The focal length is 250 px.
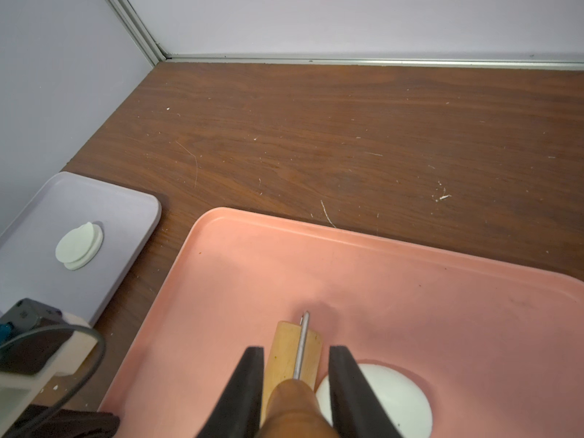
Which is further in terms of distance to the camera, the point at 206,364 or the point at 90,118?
the point at 90,118

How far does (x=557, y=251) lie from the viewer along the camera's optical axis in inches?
8.30

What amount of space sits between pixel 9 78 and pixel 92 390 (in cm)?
52.1

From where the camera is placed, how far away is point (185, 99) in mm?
475

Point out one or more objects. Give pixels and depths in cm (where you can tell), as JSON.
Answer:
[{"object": "glossy brown handle", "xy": [291, 405]}, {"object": "dough", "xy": [398, 398], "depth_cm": 18.8}, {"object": "pink tray", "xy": [417, 288], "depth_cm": 22.2}, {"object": "bright metal rod", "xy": [302, 341], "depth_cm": 19.3}, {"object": "lilac tray", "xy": [37, 272], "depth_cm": 34.5}, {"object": "table", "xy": [341, 125], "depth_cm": 34.0}]

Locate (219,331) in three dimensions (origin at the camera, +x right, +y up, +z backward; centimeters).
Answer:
(-7.3, -10.6, -24.3)

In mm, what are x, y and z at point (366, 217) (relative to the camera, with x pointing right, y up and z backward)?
(80, 2, -266)

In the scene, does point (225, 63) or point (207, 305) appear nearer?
point (207, 305)

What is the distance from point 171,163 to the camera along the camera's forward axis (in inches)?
15.37

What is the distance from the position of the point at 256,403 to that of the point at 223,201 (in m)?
0.270

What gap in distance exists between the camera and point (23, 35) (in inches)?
16.68

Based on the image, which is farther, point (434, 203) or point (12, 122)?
point (12, 122)

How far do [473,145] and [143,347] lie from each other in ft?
1.345

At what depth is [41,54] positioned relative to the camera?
44.6 centimetres

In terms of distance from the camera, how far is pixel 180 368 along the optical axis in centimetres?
23.4

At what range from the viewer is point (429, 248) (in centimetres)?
23.0

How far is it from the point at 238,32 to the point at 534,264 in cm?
56.3

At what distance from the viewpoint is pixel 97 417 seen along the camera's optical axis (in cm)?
21.0
